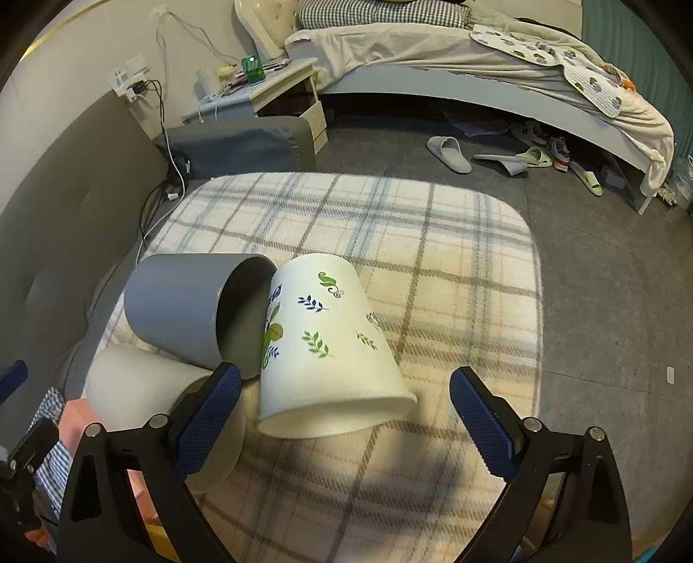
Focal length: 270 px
Q: what depth is the spot at (356, 213) at
Give it in millimetres.
A: 218
Q: How far off is the plain white cup at (134, 390) from whoever took this picture, in millimetres?
A: 94
Q: How far away does the plaid blanket at (390, 225) sit from the point where this was shot, in millimetres?
A: 205
Q: Which of the grey cup at (178, 308) and the spot at (445, 371) is at the greater distance from the camera?
A: spot at (445, 371)
Q: I want to know how far the spot at (368, 123) is from the camera. Give it in millimetres.
A: 1258
Q: Work out how far the plain white cup at (134, 390) is from the grey cup at (178, 308). Give it in millimetres.
A: 50
Q: What's the z-distance of the spot at (157, 298) from the camera, in millimetres?
A: 122
Q: Seen from the camera, which is farther off, the spot at (526, 344) or the spot at (276, 184)?
A: spot at (276, 184)
